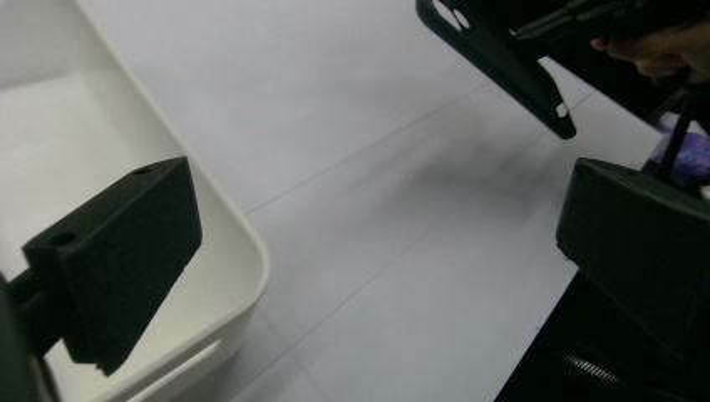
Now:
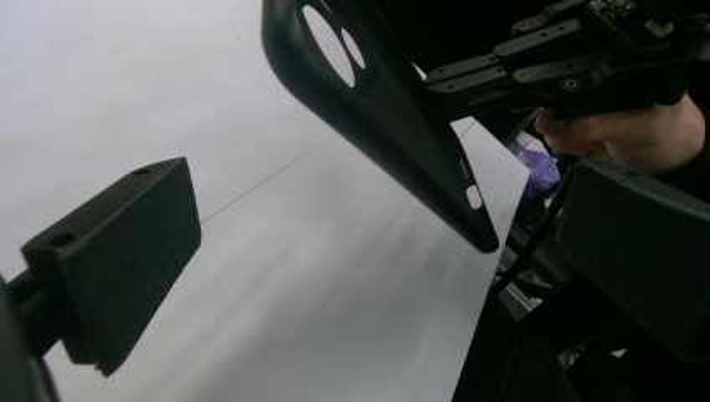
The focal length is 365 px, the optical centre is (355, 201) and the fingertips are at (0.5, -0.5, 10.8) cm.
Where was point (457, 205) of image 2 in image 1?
[547, 111]
